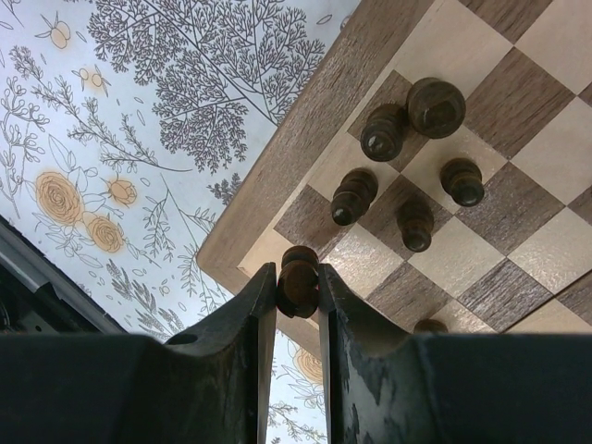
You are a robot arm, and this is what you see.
Input: When you look at this picture and think about how far things are from the camera, which would you say is nearer, the spot at 434,324 or the spot at 168,202?
Output: the spot at 434,324
Input: Any idea how far the spot at 115,298 is from the spot at 573,31?
Output: 30.4cm
Input: Who's farther from the camera here, the spot at 115,298 or the spot at 564,253?
Output: the spot at 115,298
Input: As seen in the photo, which lies farther from the camera: the spot at 573,31 or the spot at 19,188?
Output: the spot at 19,188
Input: how far is the spot at 434,324 from the spot at 564,253 in real life
Output: 6.5cm
